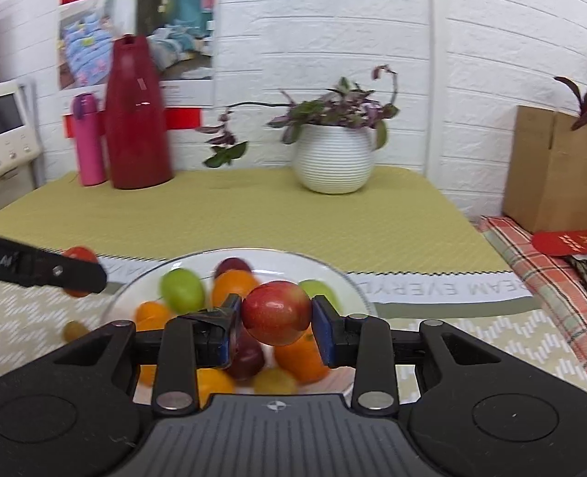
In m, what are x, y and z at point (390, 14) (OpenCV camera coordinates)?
(0.197, -0.437, 0.553)

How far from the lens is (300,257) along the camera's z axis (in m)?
0.310

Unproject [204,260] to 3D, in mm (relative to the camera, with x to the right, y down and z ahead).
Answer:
(-83, 21, 315)

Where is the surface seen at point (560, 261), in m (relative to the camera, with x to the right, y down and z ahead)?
(0.481, 0.049, 0.481)

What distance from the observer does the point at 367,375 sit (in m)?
0.068

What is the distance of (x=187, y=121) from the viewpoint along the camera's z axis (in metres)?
0.672

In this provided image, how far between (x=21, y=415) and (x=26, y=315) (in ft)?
1.015

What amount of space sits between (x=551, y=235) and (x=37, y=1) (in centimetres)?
130.8

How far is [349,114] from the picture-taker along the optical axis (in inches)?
20.37

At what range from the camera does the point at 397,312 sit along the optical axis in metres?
0.288

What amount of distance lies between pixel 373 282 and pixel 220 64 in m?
0.536

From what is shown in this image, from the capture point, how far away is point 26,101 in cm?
63.4

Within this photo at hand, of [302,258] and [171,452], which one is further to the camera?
[302,258]

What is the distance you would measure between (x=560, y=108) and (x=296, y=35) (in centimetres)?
64.2

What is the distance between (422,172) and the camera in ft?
2.279

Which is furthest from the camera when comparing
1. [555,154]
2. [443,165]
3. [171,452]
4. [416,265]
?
[443,165]

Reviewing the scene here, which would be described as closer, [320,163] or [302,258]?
[302,258]

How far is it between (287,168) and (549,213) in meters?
0.559

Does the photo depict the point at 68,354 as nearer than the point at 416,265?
Yes

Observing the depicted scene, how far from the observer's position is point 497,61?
1.863 ft

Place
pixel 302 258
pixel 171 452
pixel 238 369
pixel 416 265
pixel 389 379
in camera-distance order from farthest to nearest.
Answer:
pixel 416 265 → pixel 302 258 → pixel 238 369 → pixel 389 379 → pixel 171 452

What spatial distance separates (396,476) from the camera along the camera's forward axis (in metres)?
0.040

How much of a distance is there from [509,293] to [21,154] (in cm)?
97.1
